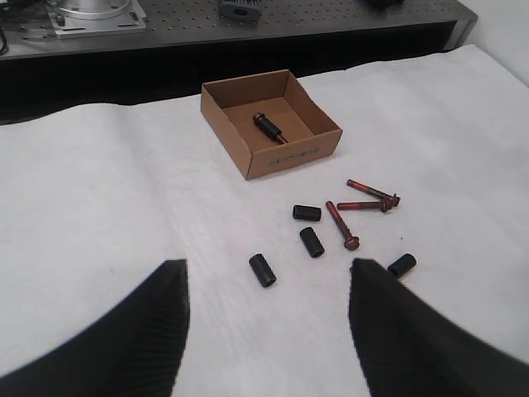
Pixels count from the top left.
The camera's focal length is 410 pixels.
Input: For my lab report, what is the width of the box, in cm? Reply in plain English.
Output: From the image, the width of the box is estimated at 15.3 cm.
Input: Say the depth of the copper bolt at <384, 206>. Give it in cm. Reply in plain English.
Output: The copper bolt at <384, 206> is at a depth of 53.1 cm.
